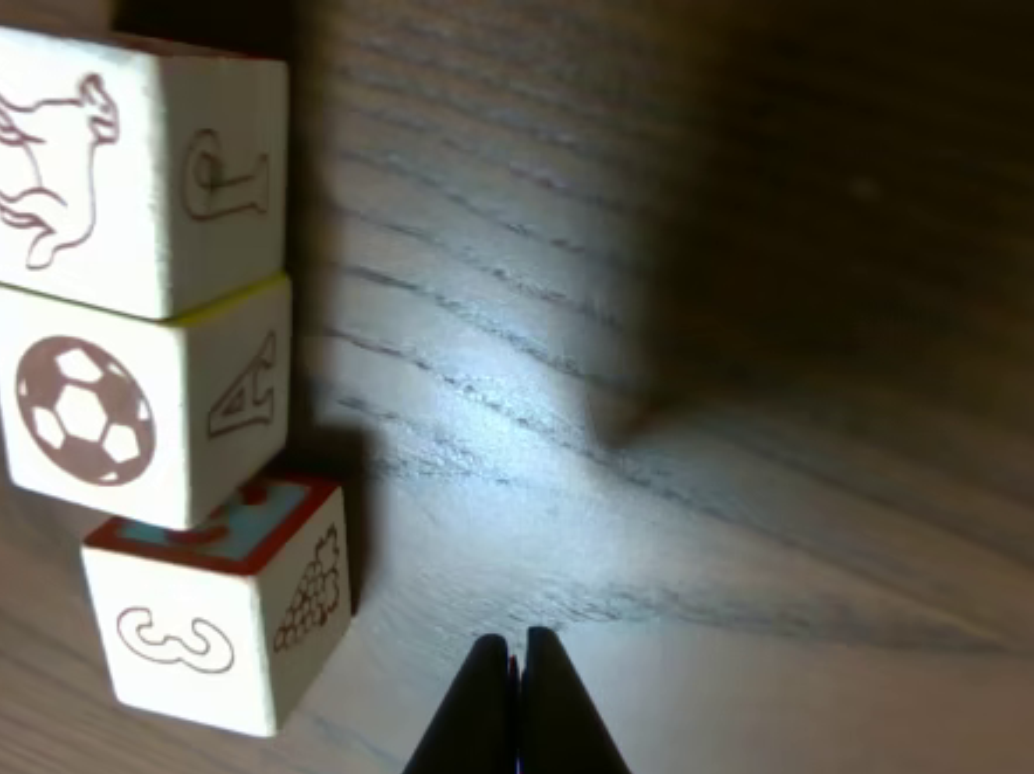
Once the photo is flipped left to right, which side of the frame holds the animal drawing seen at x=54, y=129, left or right?
A: left
B: right
B

Suppose a toy car drives from the football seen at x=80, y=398 straight to the photo's left side. Does it have to cross the middle of the photo?
A: yes
B: no
B

With image rows numbered from the top starting at zero, is the row number of the animal drawing larger than that of the football?
A: yes
B: no
B

